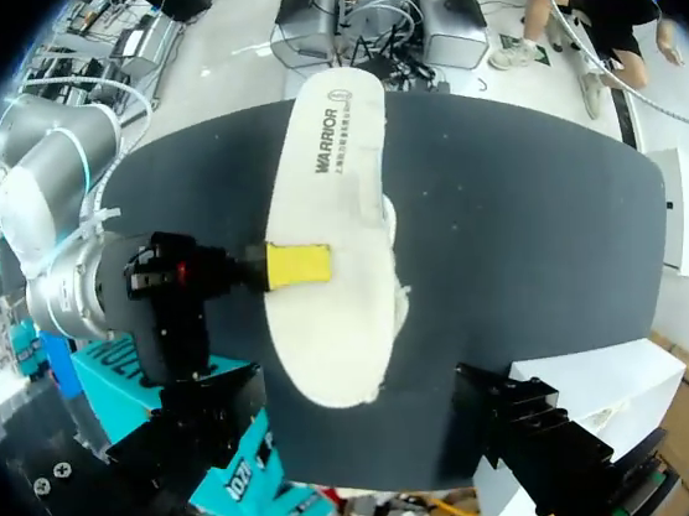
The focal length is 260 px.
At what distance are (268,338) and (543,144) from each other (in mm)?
471

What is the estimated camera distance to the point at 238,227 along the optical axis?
13.12 inches

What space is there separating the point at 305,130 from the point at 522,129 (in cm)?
28.5

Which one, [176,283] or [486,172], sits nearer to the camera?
[176,283]

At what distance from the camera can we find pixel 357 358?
0.158m

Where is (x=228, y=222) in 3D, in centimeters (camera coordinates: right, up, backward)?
(-16.0, 5.1, -33.5)

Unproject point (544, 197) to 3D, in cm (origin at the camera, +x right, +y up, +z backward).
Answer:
(25.8, 8.5, -26.2)

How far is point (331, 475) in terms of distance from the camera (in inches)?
14.89

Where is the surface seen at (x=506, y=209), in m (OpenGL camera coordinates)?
(0.197, 0.063, -0.275)

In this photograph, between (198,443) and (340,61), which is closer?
(198,443)

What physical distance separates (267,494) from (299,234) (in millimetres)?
470

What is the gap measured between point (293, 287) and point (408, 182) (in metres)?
0.198

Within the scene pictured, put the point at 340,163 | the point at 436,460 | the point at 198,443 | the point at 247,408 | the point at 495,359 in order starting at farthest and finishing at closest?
the point at 436,460 → the point at 495,359 → the point at 340,163 → the point at 247,408 → the point at 198,443

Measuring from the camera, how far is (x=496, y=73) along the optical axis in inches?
33.99

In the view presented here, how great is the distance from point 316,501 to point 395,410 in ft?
4.373

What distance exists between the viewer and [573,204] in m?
0.253

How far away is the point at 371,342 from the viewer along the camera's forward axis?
0.518ft

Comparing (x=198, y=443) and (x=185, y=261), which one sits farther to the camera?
(x=185, y=261)

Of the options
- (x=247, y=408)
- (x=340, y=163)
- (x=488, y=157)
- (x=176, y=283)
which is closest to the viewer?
(x=247, y=408)

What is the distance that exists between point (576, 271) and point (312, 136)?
1.233ft

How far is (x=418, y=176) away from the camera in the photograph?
288 millimetres

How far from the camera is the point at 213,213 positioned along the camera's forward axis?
1.108 ft

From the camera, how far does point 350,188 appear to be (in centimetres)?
16.2
